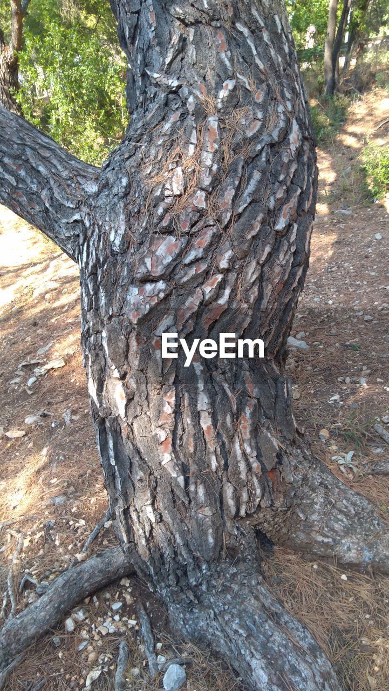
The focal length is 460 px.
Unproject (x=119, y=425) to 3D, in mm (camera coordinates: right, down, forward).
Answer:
(-290, 310, 1781)

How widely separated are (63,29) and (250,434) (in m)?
6.24

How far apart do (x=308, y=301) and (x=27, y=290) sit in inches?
135

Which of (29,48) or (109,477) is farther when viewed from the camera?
(29,48)

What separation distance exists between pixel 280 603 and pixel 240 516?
0.35 m

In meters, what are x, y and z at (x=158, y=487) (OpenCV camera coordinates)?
(-0.14, 0.54, 1.75)

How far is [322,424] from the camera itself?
2402mm

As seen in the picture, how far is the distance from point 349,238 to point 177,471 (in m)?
4.37

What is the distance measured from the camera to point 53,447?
9.13 ft

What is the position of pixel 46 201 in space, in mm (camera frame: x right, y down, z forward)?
(-626, -609, 1942)

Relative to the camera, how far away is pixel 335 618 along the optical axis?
5.70ft

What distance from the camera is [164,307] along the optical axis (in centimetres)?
166

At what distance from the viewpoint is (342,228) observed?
5.63 meters

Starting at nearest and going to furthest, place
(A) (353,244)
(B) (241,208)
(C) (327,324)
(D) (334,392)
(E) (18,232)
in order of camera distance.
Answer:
1. (B) (241,208)
2. (D) (334,392)
3. (C) (327,324)
4. (A) (353,244)
5. (E) (18,232)

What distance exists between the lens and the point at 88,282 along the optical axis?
5.99 feet

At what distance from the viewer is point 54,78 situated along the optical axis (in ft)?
18.7

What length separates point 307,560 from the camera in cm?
192

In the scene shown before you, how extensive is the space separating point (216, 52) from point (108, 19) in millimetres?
8848

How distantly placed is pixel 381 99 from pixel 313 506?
9290 millimetres

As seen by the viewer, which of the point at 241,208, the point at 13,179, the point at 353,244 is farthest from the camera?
the point at 353,244

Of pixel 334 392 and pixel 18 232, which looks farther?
pixel 18 232

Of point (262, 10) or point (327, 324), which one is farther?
point (327, 324)

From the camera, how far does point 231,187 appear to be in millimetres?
1616
